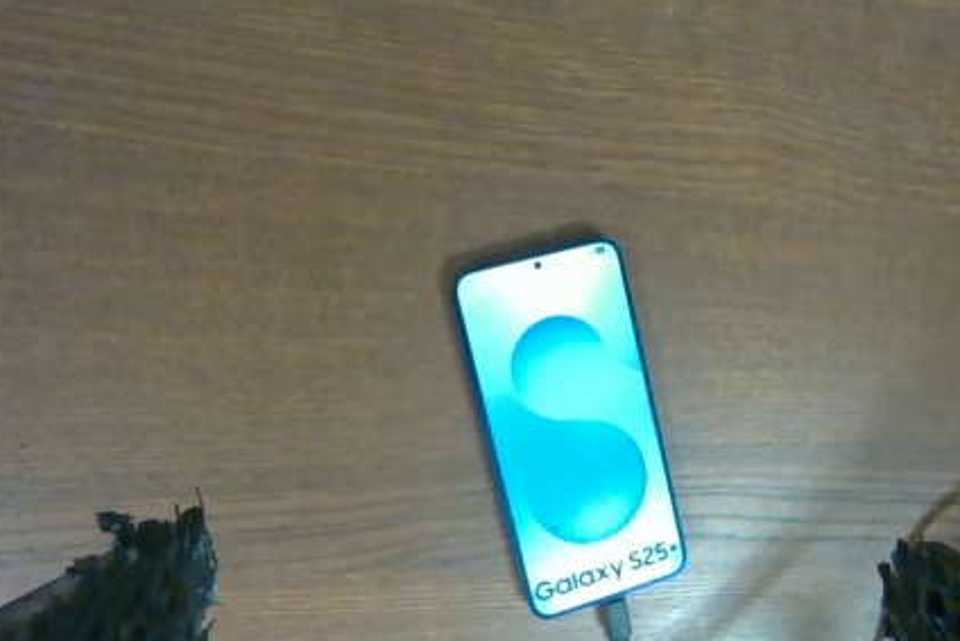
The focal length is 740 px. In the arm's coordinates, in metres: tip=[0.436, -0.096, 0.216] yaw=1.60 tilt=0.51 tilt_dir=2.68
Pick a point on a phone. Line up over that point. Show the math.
Phone: pixel (546, 311)
Going straight down, the gripper lands at: (427, 387)
Gap right in the image ≈ 0.049 m
Gap up in the image ≈ 0.034 m
Image right, in the arm's axes = (cos(yaw), sin(yaw)) = (cos(1.60), sin(1.60)) = (-0.029, 1.000)
Image up, in the arm's axes = (-sin(yaw), cos(yaw)) = (-1.000, -0.029)
Move = gap right × image right + gap up × image up = 0.049 × (-0.029, 1.000) + 0.034 × (-1.000, -0.029) = (-0.035, 0.048) m
New position = tip + move = (0.436, -0.096) + (-0.035, 0.048) = (0.401, -0.048) m
Distance to move = √((-0.035)² + 0.048²) = 0.059 m
Lined up to begin with (within 0.02 m)? 0.059 ≥ 0.02, so no
